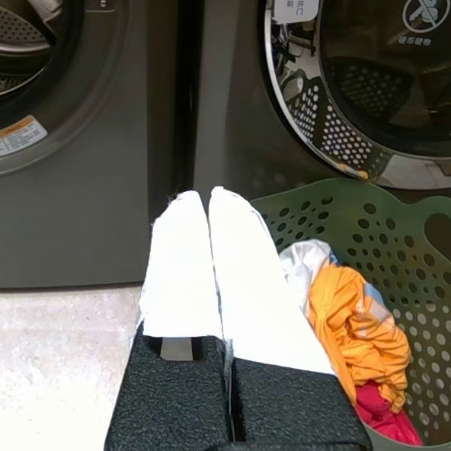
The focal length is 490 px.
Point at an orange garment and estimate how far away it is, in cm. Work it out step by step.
Position in the image: (362, 337)
Opposite edges: (324, 264), (399, 410)
Span in the image = sqrt((399 - 324)**2 + (410 - 264)**2) = 164 px
Real span ~ 26.2 cm
Distance from the camera = focal length * real span / span in the image = 490 * 26.2 / 164 = 78.3 cm
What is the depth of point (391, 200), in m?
0.72
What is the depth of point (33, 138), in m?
0.74
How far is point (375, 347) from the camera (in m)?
0.73
